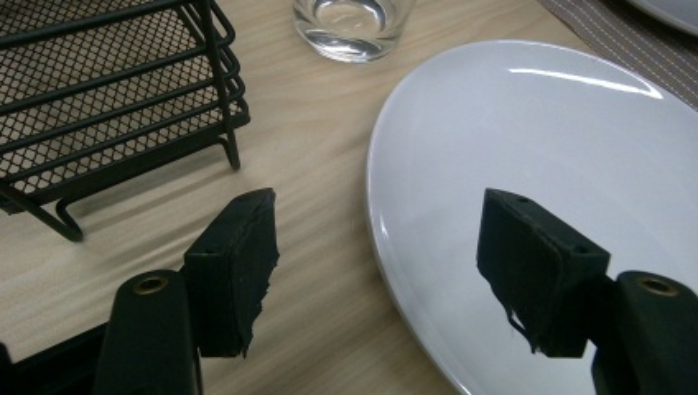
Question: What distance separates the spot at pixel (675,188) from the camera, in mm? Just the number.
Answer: 181

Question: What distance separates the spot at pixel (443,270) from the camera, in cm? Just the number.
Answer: 13.7

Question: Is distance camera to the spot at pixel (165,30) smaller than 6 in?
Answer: No

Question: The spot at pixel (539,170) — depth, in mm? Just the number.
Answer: 176

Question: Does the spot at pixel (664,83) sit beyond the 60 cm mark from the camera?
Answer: No

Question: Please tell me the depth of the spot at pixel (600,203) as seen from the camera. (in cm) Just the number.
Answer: 17.3

